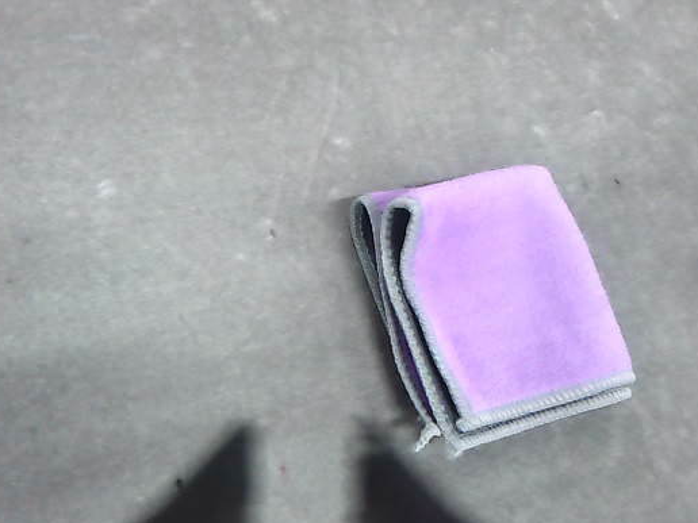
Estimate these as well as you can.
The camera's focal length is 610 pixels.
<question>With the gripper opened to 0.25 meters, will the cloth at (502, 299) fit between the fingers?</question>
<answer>Yes.</answer>
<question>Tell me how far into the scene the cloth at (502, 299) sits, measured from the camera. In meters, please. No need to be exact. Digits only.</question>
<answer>0.29</answer>
